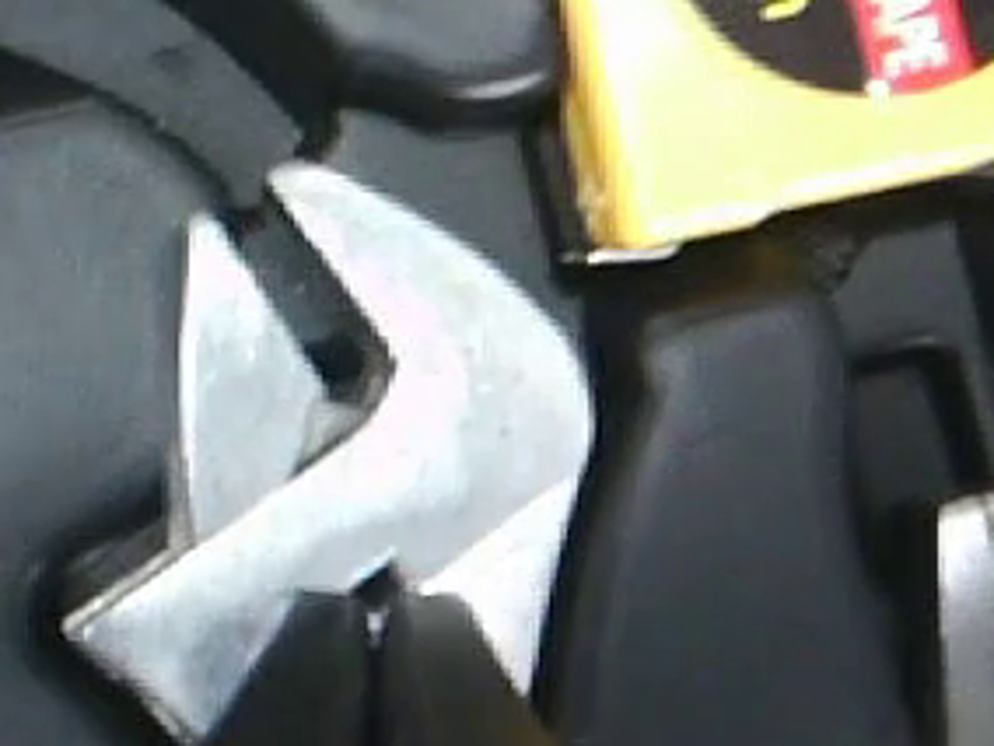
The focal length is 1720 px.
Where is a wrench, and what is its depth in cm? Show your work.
Pixel: (369, 471)
Edges: (179, 432), (559, 554)
Size in the image = sqrt((559 - 179)^2 + (554 - 432)^2) = 399 px
Actual size: about 3.2 cm
Distance = focal length * actual size / size in the image = 1720 * 3.2 / 399 = 13.8 cm
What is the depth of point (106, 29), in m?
0.16
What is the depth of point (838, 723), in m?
0.14
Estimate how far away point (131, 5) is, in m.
0.16
